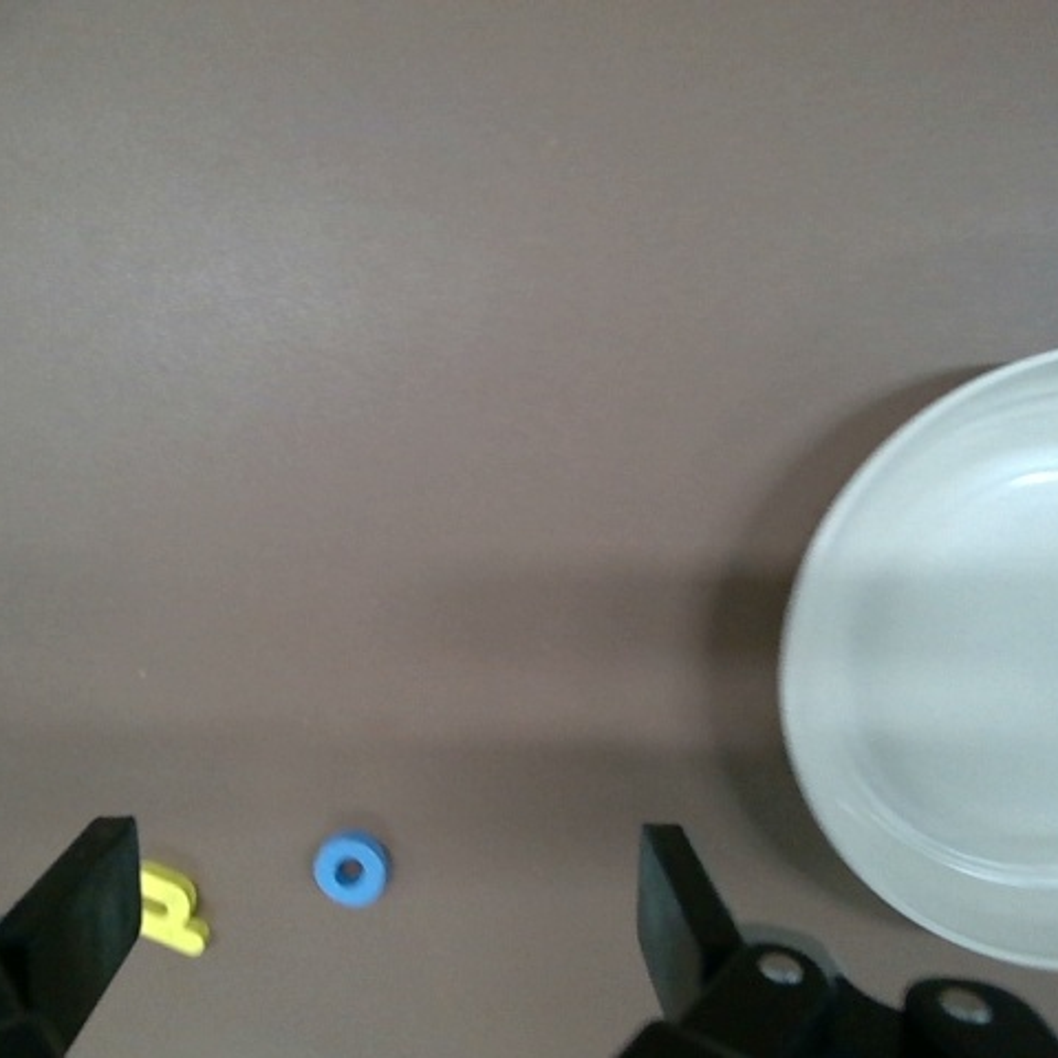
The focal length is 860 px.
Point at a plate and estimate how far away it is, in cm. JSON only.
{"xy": [968, 644], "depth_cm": 28.1}
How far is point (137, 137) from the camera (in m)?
0.285
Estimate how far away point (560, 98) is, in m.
0.274
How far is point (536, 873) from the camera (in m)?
0.306
